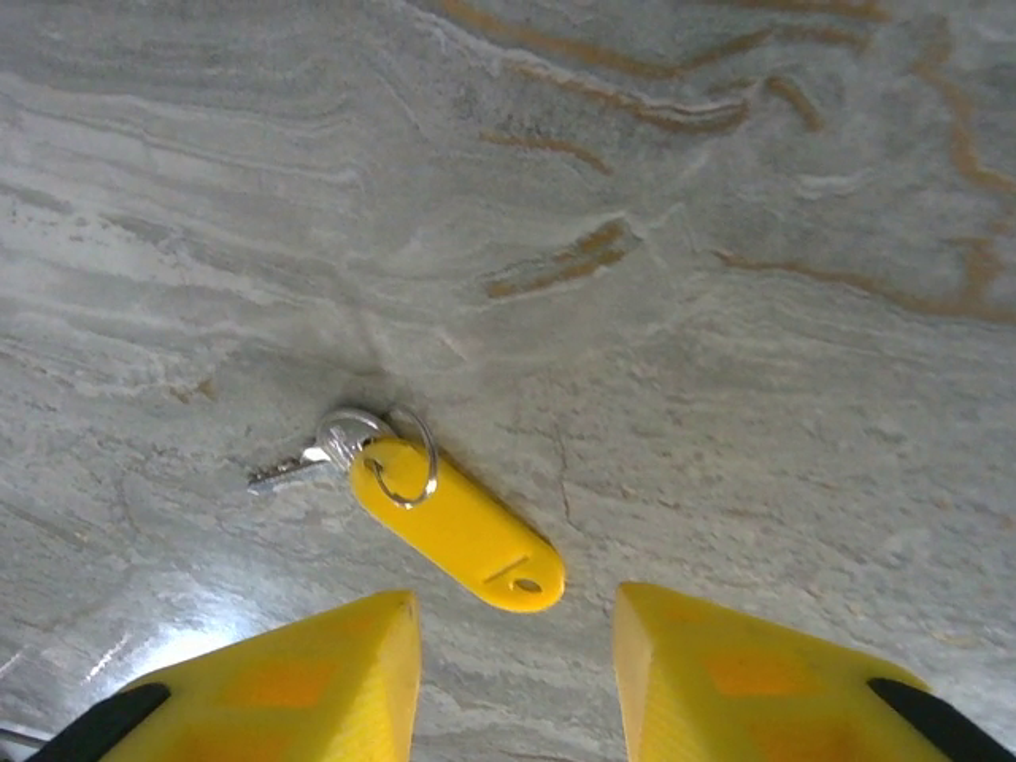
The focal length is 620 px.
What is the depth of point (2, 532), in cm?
17.5
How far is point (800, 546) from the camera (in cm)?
10.3
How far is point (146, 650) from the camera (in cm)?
18.8
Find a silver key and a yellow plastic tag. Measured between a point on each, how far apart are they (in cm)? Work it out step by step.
Silver key: pixel (299, 462), depth ≈ 12.6 cm
Yellow plastic tag: pixel (457, 526), depth ≈ 11.8 cm
Gap across the image ≈ 3.5 cm
Depth gap = 12.6 − 11.8 = 0.8 cm
Straight-line distance = √(gap across the image² + depth gap²) = √(3.5² + 0.8²) = 3.6 cm
